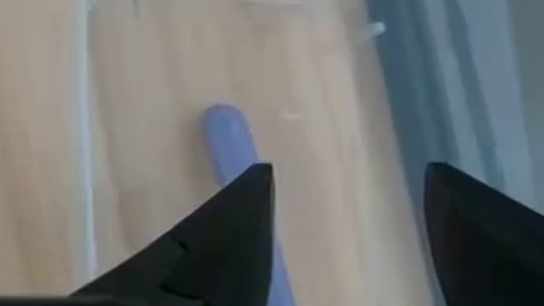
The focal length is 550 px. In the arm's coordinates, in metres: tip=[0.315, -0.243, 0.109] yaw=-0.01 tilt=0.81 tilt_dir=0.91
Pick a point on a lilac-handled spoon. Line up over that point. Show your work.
Lilac-handled spoon: at (233, 145)
Going straight down, the gripper lands at: (170, 206)
Offset right in the image ≈ 0.024 m
Offset up in the image ≈ 0.024 m
Image right, in the arm's axes = (cos(yaw), sin(yaw)) = (cos(-0.01), sin(-0.01)) = (1.000, -0.010)
Image up, in the arm's axes = (-sin(yaw), cos(yaw)) = (0.010, 1.000)
Move = offset right * image right + offset up * image up = 0.024 * (1.000, -0.010) + 0.024 * (0.010, 1.000) = (0.024, 0.024) m
New position = tip + move = (0.315, -0.243) + (0.024, 0.024) = (0.339, -0.219) m
Length of the move = sqrt(0.024^2 + 0.024^2) = 0.034 m
Lined up to begin with (within 0.02 m)? 0.034 >= 0.02, so no
